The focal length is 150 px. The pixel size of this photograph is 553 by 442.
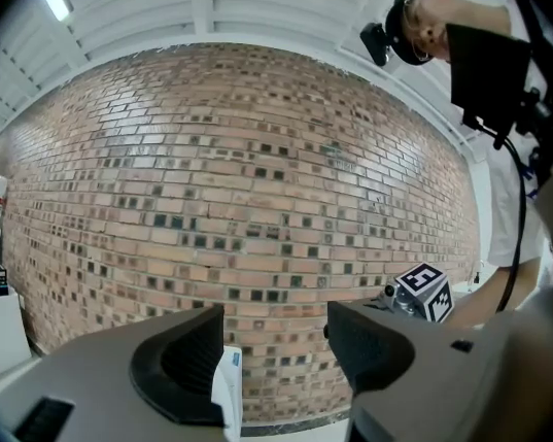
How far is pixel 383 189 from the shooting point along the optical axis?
0.756 meters

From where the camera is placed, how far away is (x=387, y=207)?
742mm

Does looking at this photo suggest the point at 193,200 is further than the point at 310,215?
No

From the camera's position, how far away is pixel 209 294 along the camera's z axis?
0.518 metres

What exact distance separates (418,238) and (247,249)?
101.9 centimetres

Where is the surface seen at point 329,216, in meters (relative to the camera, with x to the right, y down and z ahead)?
(0.229, -0.019, 0.659)

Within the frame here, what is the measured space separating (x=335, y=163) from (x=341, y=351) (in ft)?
2.563

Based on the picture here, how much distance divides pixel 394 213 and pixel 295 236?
2.009ft

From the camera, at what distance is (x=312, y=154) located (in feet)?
2.285

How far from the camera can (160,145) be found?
0.567 meters

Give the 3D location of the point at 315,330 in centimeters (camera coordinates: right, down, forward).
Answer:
(16.9, 46.9, 56.9)

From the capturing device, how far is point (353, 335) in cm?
6.0

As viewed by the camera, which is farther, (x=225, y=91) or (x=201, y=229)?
(x=225, y=91)

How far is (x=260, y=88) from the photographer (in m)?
0.716

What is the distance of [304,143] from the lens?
0.698 m

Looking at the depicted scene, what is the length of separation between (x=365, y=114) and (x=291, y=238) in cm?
96.7

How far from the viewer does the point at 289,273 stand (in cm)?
58.8

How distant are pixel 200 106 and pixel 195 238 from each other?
0.648m

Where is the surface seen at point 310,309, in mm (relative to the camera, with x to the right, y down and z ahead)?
(142, 367, 580)

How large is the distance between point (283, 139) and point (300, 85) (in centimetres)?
47.8

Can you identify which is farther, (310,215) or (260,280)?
(310,215)
